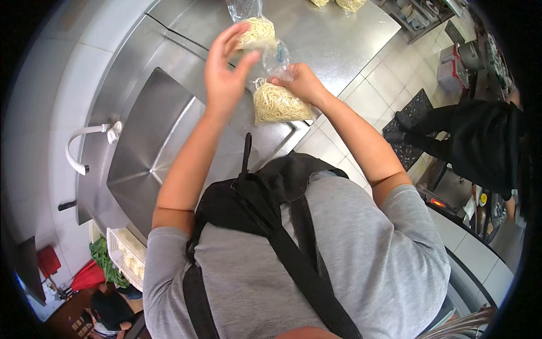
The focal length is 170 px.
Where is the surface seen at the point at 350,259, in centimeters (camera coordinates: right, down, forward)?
(8.8, 8.6, 15.1)

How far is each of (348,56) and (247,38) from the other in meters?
0.269

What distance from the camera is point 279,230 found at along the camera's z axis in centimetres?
19.2

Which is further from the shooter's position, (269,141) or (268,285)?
(269,141)

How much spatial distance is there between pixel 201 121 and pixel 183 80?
308 millimetres

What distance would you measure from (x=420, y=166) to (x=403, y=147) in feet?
0.864

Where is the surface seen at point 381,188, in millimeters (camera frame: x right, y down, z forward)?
(219, 24, 275)

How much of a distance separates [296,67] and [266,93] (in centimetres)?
8.4

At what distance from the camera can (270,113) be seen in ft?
1.153

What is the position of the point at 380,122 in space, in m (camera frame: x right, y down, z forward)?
(0.891, -0.418, 1.090)

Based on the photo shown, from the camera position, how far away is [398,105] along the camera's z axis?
1.018 metres

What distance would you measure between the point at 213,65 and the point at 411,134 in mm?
1549

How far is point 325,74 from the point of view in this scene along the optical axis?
1.184 ft

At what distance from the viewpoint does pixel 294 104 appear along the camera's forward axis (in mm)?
335

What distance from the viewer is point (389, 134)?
42.96 inches

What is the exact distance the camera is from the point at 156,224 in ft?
0.865

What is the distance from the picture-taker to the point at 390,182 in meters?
0.258

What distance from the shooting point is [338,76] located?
1.179ft

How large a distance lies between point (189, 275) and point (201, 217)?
0.086 m
